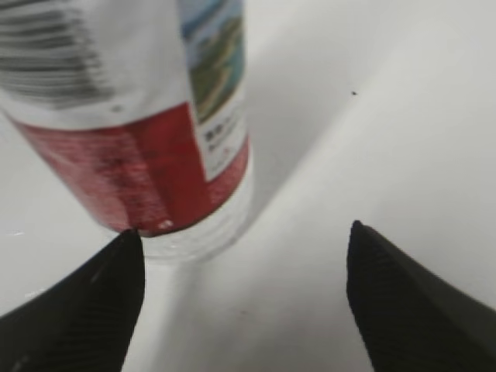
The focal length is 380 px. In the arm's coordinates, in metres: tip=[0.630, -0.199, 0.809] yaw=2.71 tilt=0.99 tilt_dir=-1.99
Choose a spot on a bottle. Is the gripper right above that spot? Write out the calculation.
Bottle: at (128, 102)
Spot straight below the gripper: (246, 282)
Gap right in the picture: about -0.025 m
Gap up in the picture: about 0.013 m
Picture right, in the arm's axes = (cos(yaw), sin(yaw)) = (cos(2.71), sin(2.71)) = (-0.908, 0.418)
Picture up, in the arm's axes = (-sin(yaw), cos(yaw)) = (-0.418, -0.908)
Move = gap right * picture right + gap up * picture up = -0.025 * (-0.908, 0.418) + 0.013 * (-0.418, -0.908) = (0.017, -0.022) m
Goal = tip + move = (0.630, -0.199) + (0.017, -0.022) = (0.647, -0.221) m
Distance to move = sqrt(0.017^2 + (-0.022)^2) = 0.028 m
Lined up (within 0.02 m)? 0.028 >= 0.02, so no
